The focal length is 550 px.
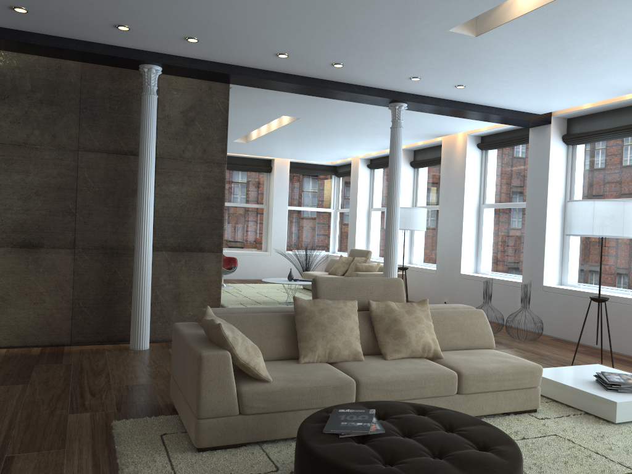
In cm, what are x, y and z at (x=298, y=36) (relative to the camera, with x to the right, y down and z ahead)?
(-15, -176, 481)

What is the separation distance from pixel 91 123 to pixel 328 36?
8.62 ft

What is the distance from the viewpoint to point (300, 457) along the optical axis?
245cm

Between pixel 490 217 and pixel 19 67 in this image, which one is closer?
pixel 19 67

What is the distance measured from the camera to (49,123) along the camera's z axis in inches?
215

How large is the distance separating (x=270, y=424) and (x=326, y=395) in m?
0.38

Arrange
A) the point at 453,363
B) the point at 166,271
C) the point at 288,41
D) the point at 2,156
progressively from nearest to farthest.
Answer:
1. the point at 453,363
2. the point at 288,41
3. the point at 2,156
4. the point at 166,271

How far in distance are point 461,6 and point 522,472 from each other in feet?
10.5

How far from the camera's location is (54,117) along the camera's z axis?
549 centimetres

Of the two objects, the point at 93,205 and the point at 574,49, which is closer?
the point at 574,49

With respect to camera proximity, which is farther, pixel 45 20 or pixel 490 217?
pixel 490 217

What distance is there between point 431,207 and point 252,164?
16.4 feet

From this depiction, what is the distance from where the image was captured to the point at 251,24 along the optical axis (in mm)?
4587

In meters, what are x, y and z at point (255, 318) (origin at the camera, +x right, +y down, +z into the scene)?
(-0.43, 0.58, 3.85)

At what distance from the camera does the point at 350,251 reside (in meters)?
11.3

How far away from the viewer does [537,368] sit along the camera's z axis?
405 cm

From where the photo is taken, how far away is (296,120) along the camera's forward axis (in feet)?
28.0

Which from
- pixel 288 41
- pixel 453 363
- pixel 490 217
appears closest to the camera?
pixel 453 363

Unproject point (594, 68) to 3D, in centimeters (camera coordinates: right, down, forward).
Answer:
(272, -164, 535)

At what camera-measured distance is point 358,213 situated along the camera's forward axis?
502 inches

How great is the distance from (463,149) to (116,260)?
600cm

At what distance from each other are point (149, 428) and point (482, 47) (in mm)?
4115

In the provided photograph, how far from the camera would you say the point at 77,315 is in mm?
5627
